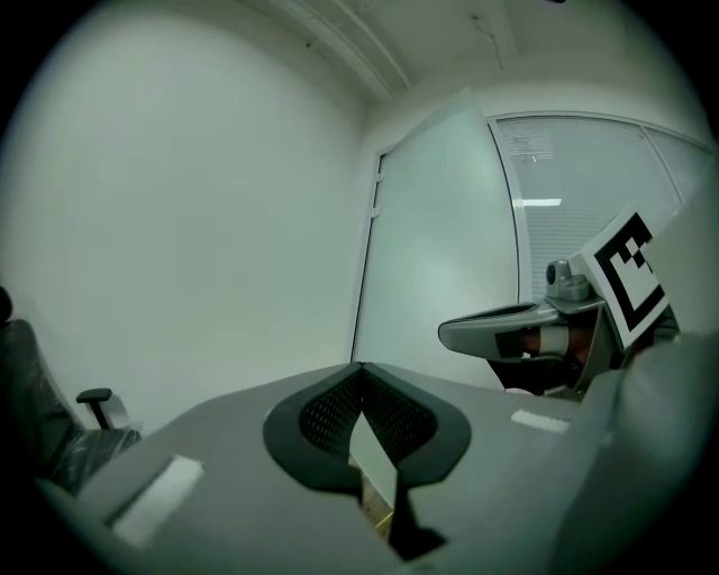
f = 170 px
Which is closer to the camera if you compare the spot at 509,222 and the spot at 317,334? the spot at 509,222
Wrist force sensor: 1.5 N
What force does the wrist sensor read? The wrist force sensor reads 1.5 N.
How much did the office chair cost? I can't tell the chair's price from the photo.
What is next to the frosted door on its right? A glass window panel with blinds is to the right of the frosted door.
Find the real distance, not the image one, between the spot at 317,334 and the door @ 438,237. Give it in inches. 34.1 in
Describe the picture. A fisheye view shows black gripper fingers over a grey surface in a white-walled room, with a black chair on the left, a frosted door, and a grey device bearing a black-and-white square marker on the right.
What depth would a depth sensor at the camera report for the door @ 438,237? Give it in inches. 33.1 in
